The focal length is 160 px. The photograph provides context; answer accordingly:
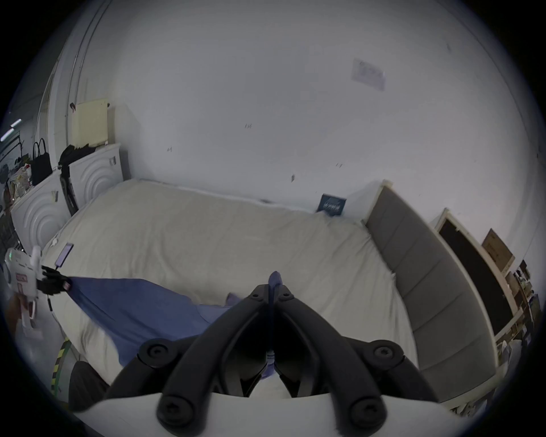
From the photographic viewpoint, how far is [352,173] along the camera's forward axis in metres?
0.952

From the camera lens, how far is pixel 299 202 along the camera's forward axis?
111.8cm

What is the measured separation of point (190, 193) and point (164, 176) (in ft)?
1.437

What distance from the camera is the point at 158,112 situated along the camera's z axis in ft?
2.888

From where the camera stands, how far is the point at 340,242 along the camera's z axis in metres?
0.808

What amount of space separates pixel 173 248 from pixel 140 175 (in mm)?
1189

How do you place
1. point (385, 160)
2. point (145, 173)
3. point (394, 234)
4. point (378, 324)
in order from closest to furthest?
1. point (378, 324)
2. point (394, 234)
3. point (385, 160)
4. point (145, 173)

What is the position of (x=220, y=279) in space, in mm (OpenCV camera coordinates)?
(-187, 216, 527)

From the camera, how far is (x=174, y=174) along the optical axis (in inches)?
44.87

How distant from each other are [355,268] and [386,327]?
11.74 inches

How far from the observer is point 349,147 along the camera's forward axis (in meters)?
0.871

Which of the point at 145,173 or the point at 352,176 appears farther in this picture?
the point at 145,173

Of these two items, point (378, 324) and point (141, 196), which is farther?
point (141, 196)

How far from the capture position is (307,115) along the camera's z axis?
819 mm

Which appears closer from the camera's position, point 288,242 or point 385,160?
point 288,242

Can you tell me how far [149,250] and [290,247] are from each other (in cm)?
63.3

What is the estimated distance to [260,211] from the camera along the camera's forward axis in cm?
95.2

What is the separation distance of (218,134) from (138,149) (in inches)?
34.95

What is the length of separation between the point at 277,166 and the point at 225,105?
1.770 ft

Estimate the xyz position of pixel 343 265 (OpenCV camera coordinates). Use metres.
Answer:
(0.316, 0.211, 0.661)

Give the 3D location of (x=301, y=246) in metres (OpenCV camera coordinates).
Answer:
(0.135, 0.130, 0.744)

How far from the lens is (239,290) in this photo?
50.6 centimetres

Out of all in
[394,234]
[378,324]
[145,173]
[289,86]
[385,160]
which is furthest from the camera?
[145,173]
